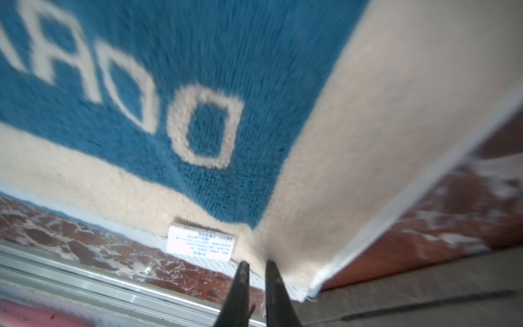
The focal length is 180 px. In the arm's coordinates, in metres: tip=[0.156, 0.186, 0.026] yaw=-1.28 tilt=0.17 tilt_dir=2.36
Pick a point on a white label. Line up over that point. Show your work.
White label: at (191, 241)
Going straight down, the gripper lands at: (255, 251)
Offset right in the image ≈ -0.034 m
Offset up in the image ≈ 0.007 m
Image right, in the arm's axes = (cos(yaw), sin(yaw)) = (cos(-1.28), sin(-1.28)) = (0.287, -0.958)
Image up, in the arm's axes = (-sin(yaw), cos(yaw)) = (0.958, 0.287)
Move = offset right × image right + offset up × image up = -0.034 × (0.287, -0.958) + 0.007 × (0.958, 0.287) = (-0.003, 0.035) m
New position = tip + move = (0.156, 0.186) + (-0.003, 0.035) = (0.153, 0.221) m
Distance to move = √((-0.003)² + 0.035²) = 0.035 m
Already lined up (within 0.02 m)? 0.035 ≥ 0.02, so no
